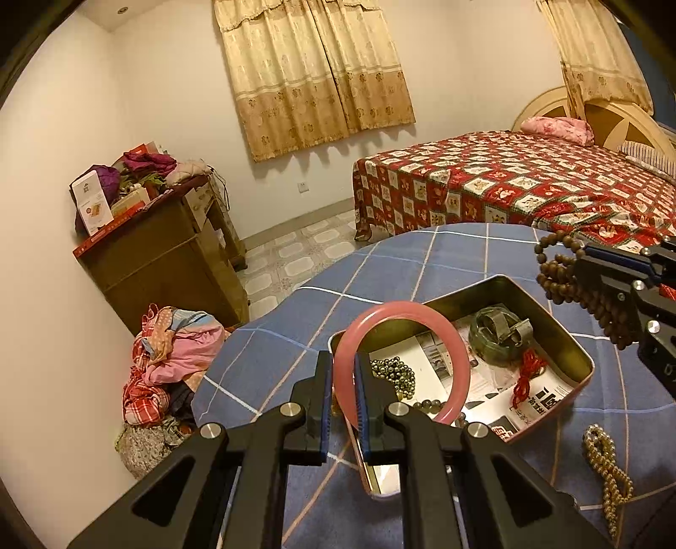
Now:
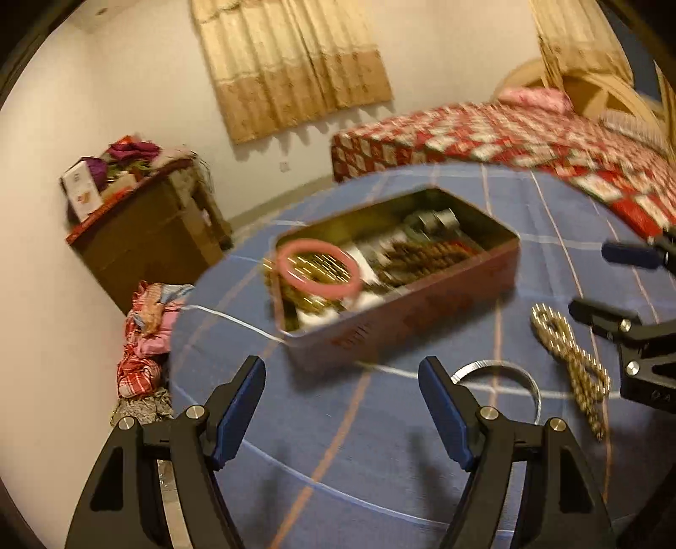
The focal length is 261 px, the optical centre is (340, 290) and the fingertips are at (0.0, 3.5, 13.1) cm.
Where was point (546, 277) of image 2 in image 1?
[599, 385]
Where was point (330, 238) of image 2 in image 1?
[389, 330]
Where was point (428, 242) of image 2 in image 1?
[496, 348]
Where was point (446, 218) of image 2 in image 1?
[522, 327]
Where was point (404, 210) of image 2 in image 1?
[468, 297]
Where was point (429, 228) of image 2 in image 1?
[501, 333]
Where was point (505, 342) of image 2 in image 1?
[560, 468]
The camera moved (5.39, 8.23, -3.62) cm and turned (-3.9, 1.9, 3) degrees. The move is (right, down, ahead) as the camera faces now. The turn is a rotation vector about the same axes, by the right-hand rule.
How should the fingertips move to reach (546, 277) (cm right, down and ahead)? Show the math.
Match in image 1: (599, 385)
Lens distortion: too large to triangulate
Depth ≈ 18.9 cm
Right of the camera ≈ 19.4 cm
Down from the camera ≈ -1.3 cm
Offset = (right, down, depth) - fingertips = (19.4, -1.3, 18.9) - (0.0, 3.5, 13.1) = (19.4, -4.8, 5.8) cm
Between the fingers? no
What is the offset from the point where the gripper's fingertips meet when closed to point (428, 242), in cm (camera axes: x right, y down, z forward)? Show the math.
Match in image 1: (496, 348)
Lens distortion: too large to triangulate
Depth ≈ 24.9 cm
Right of the camera ≈ 8.8 cm
Down from the camera ≈ -4.9 cm
Offset = (right, down, depth) - fingertips = (8.8, -4.9, 24.9) - (0.0, 3.5, 13.1) = (8.8, -8.4, 11.8) cm
Between the fingers? no
